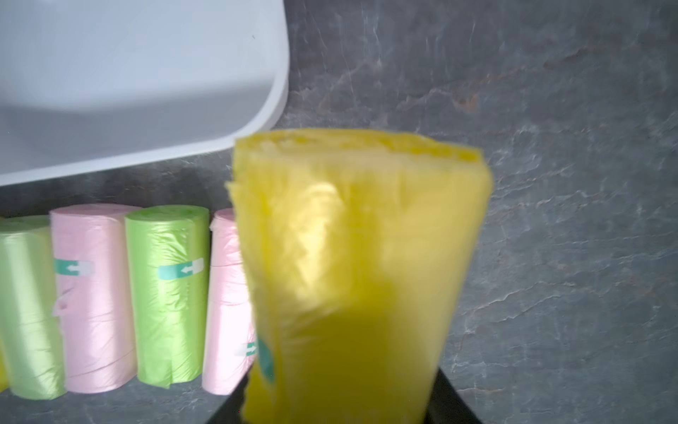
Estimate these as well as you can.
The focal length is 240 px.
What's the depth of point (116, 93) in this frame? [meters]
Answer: 0.183 meters
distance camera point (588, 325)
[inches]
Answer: 9.5 inches
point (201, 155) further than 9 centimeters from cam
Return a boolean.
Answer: true
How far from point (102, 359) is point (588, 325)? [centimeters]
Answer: 43.3 centimeters
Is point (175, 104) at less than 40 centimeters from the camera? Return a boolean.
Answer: true
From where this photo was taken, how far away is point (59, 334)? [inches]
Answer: 6.9 inches
